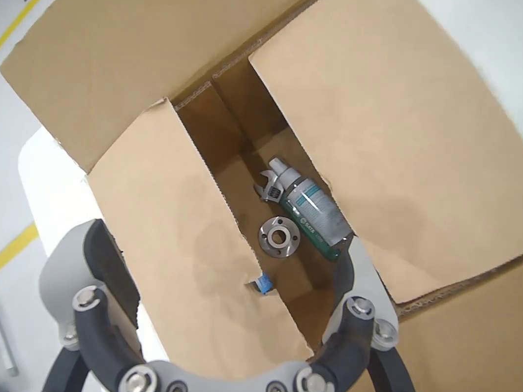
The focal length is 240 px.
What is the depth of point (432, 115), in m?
0.14
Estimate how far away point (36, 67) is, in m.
0.19
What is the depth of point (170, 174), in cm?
18.8
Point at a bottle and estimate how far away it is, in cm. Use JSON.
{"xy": [318, 216], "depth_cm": 27.0}
